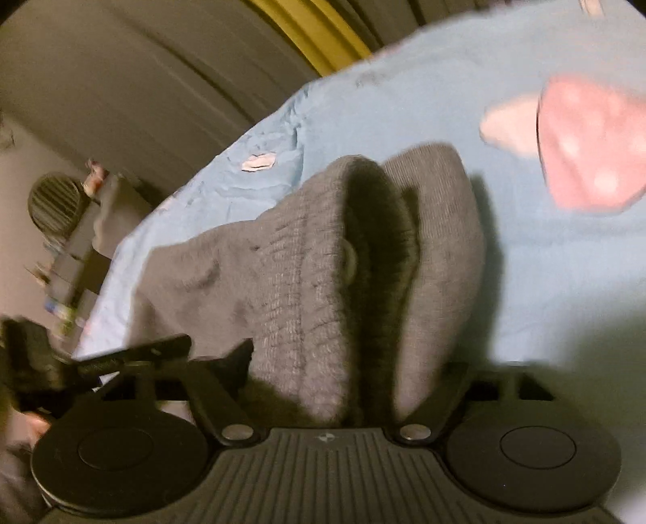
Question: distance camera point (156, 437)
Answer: 0.048 metres

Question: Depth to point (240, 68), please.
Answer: 1.045 metres

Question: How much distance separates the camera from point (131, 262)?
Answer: 0.690 metres

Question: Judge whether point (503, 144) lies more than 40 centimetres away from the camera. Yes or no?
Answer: No

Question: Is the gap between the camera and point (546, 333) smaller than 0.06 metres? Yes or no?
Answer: No

